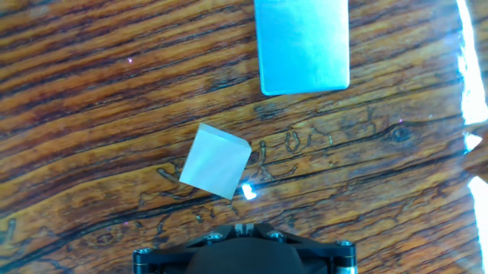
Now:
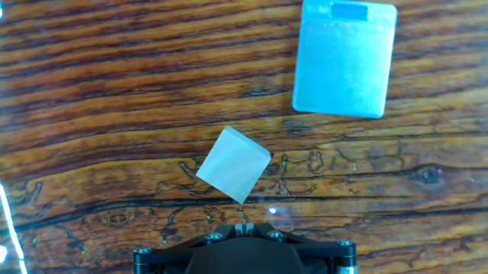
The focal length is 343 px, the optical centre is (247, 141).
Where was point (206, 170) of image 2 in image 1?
[188, 174]
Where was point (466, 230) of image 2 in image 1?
[440, 178]
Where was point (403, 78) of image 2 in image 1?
[363, 45]
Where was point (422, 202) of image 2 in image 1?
[397, 160]
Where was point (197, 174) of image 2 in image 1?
[180, 180]
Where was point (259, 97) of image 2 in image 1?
[227, 88]
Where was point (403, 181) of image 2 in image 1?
[378, 144]
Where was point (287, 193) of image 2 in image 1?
[271, 178]
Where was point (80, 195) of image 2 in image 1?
[59, 223]
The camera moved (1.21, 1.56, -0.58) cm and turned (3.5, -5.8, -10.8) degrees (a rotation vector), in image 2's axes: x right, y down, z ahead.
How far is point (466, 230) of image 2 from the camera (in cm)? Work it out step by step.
Match in image 1: (440, 178)
Lens distortion: small
Corrected for the turn = (440, 178) rotated by (-3.5, 5.8, 10.8) degrees = (478, 244)
Parallax in y = 244 - 230 = 14 px
Pixels from centre = 244 - 141 = 103 px
Depth = (focal length * move down - pixels from centre * move ahead) / parallax = (343 * 1.56 - 103 * (-0.58)) / 14 = (535.08 - (-59.74)) / 14 = 594.82 / 14 = 42.5 cm
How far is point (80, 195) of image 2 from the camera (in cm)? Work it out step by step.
Match in image 1: (59, 223)
Lens distortion: small
Corrected for the turn = (59, 223) rotated by (-3.5, 5.8, 10.8) degrees = (86, 208)
Parallax in y = 208 - 195 = 13 px
Pixels from centre = 208 - 141 = 67 px
Depth = (focal length * move down - pixels from centre * move ahead) / parallax = (343 * 1.56 - 67 * (-0.58)) / 13 = (535.08 - (-38.86)) / 13 = 573.94 / 13 = 44.1 cm
